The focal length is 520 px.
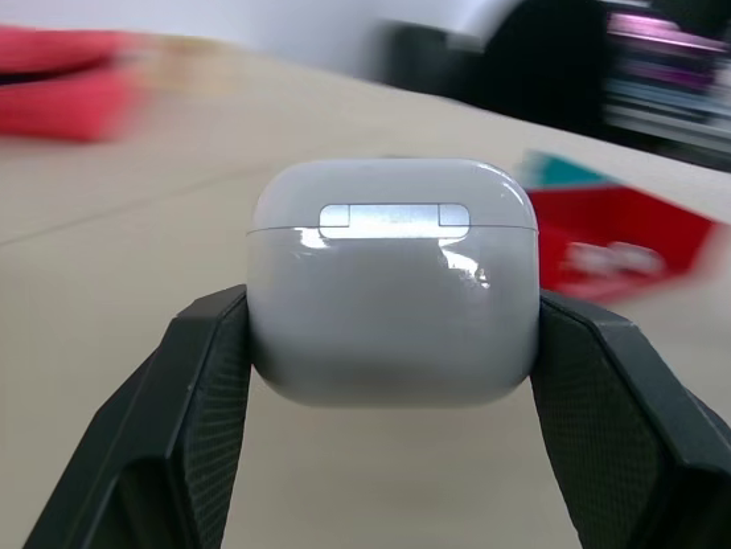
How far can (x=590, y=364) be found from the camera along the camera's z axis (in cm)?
7.5

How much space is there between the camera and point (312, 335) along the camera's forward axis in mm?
85

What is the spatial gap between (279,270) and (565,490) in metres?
0.056

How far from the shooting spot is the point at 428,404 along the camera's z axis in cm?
8.9

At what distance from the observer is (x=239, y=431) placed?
0.084 meters

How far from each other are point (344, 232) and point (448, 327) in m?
0.023

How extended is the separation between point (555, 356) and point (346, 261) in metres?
0.038

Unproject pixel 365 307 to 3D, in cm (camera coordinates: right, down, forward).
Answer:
(0.0, 0.5, 8.5)

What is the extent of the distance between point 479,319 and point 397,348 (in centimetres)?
1.4

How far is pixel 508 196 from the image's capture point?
8.9cm

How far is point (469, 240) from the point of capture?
0.086 metres

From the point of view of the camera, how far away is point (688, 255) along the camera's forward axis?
0.330 meters

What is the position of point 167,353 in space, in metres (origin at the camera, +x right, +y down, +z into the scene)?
(-0.027, 0.011, 0.071)

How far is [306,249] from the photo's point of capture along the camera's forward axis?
8.5 centimetres

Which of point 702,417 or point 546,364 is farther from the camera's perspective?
point 546,364

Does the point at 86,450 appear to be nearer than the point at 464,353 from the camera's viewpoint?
Yes

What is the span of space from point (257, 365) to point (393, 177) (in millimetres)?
41

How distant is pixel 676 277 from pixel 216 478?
13.03 inches

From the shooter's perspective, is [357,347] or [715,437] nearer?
[715,437]

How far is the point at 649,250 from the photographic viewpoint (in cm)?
34.6

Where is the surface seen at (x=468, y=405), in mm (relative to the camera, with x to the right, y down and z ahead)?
(17, 22, 88)
